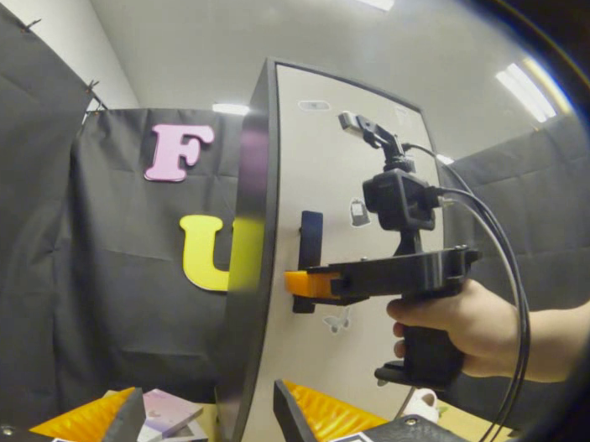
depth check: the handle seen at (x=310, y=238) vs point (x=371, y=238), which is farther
Point (x=371, y=238), by depth.
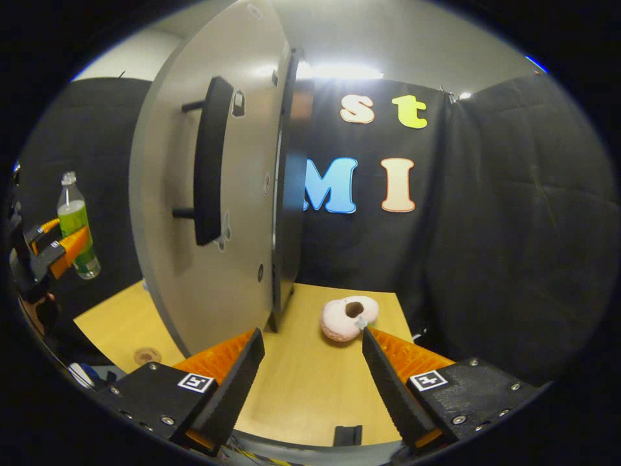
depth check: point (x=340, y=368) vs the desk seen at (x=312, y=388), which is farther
Point (x=340, y=368), by depth.
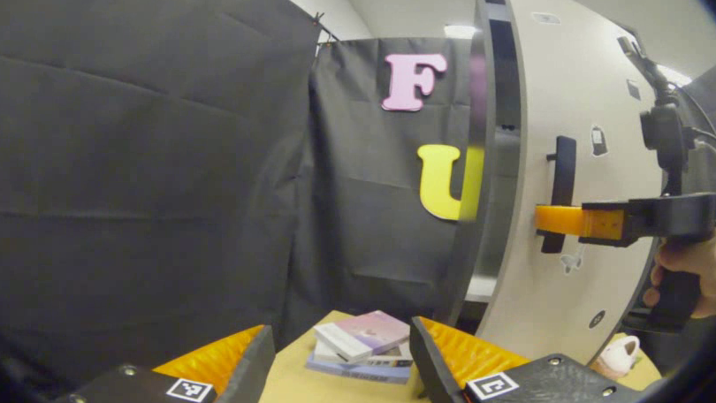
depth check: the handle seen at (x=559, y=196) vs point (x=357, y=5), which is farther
Point (x=357, y=5), by depth.
